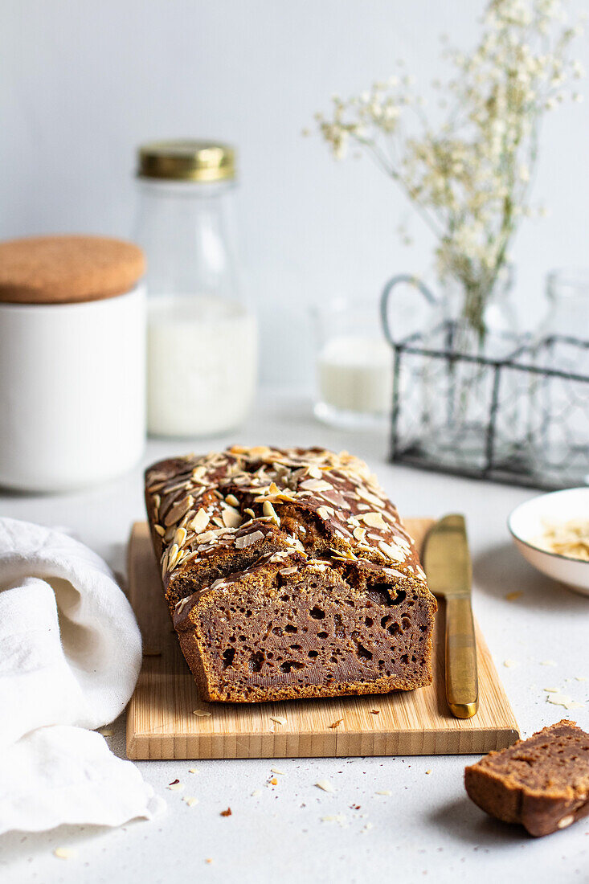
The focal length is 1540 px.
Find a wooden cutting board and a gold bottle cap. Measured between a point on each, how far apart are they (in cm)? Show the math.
Wooden cutting board: at (304, 718), depth ≈ 65.7 cm
Gold bottle cap: at (186, 161), depth ≈ 91.1 cm
Gap in the image plane ≈ 29.3 cm
Depth gap = 91.1 − 65.7 = 25.4 cm
Distance = √(gap in the image plane² + depth gap²) = √(29.3² + 25.4²) = 38.8 cm
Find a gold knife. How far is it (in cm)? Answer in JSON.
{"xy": [457, 609], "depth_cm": 72.5}
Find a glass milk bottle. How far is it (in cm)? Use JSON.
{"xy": [194, 290], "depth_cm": 97.3}
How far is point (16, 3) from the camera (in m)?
0.982
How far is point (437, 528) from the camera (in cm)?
80.8
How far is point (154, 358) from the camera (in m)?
0.959
